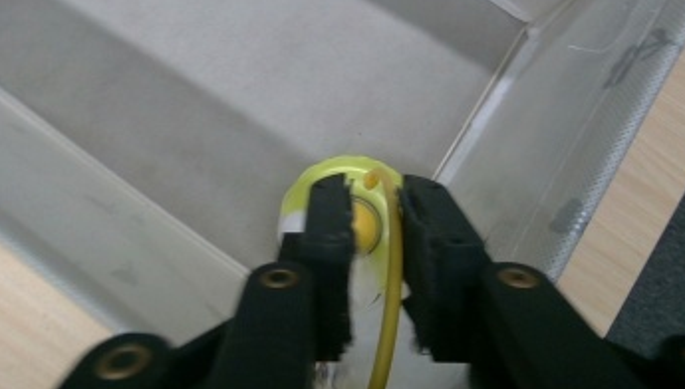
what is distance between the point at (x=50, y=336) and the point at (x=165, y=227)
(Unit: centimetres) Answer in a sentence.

That's roughly 11 cm.

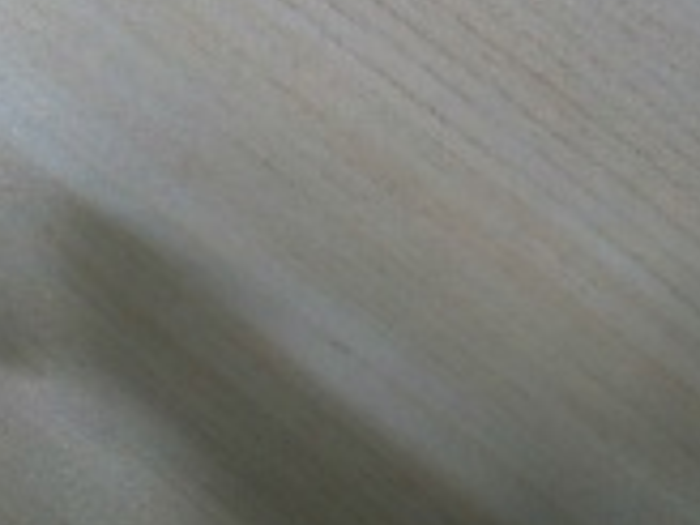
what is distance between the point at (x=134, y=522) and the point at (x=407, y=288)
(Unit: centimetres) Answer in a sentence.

That's roughly 5 cm.

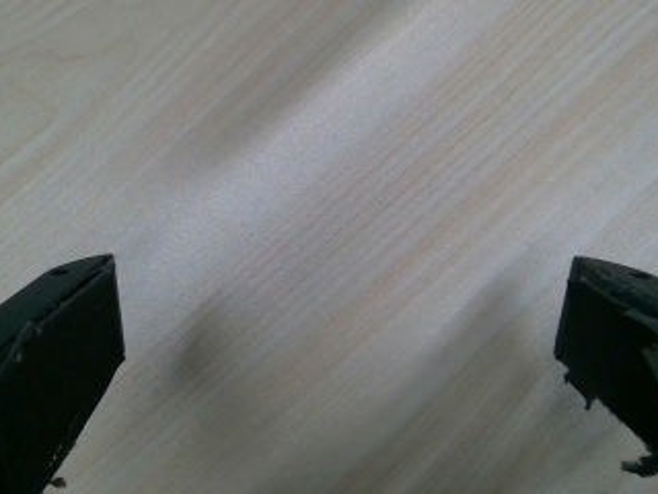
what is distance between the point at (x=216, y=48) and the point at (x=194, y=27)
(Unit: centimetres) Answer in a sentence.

That's roughly 1 cm.

